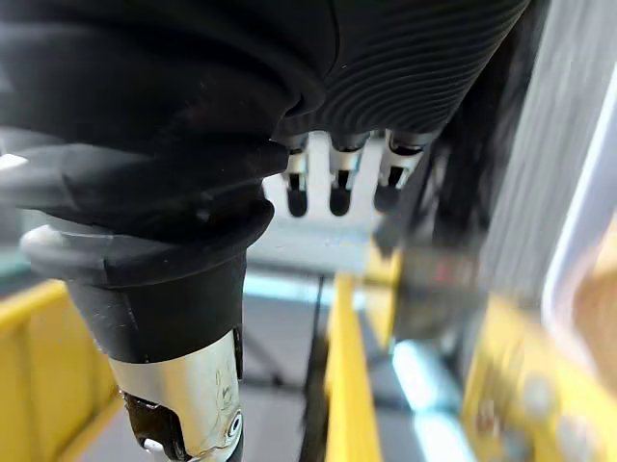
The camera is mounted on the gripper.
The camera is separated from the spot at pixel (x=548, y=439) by 57.3 centimetres.
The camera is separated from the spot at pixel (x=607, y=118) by 30.5 centimetres.
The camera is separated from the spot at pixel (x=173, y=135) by 4.7 centimetres.
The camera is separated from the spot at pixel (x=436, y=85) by 6.9 centimetres.
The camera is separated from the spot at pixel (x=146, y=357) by 6.0 centimetres.
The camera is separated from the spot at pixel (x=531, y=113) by 104.3 centimetres.
